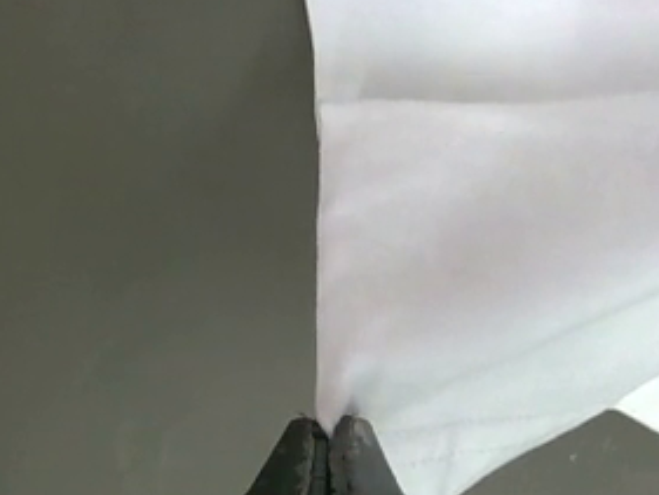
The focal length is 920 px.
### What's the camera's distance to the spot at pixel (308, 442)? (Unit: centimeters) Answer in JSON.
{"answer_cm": 12.6}

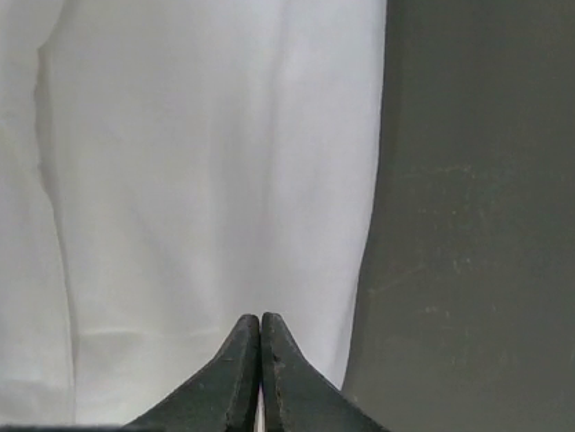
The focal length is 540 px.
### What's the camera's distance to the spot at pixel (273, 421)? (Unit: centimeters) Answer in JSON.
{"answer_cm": 7.9}

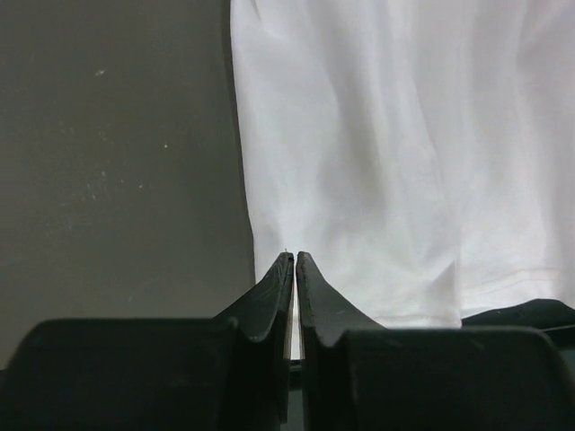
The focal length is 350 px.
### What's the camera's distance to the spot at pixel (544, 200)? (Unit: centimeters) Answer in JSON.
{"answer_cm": 17.4}

